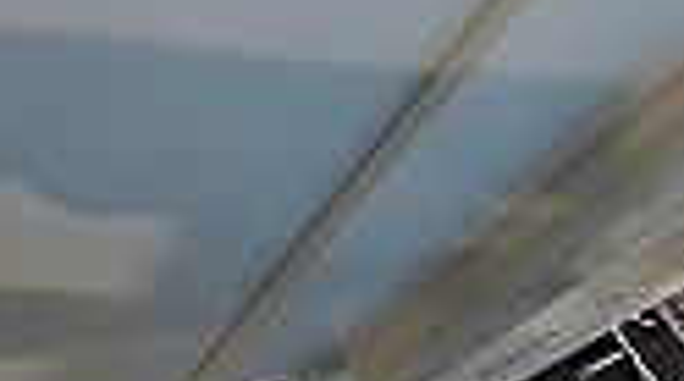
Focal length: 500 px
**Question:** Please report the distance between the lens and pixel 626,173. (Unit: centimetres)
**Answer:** 14.3

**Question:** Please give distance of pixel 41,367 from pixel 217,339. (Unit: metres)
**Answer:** 0.053

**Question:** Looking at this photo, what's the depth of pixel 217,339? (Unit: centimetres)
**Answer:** 17.4

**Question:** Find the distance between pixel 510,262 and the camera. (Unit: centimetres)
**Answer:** 17.1

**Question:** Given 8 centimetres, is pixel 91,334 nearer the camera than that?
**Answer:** no

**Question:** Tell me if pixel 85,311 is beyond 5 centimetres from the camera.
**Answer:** yes

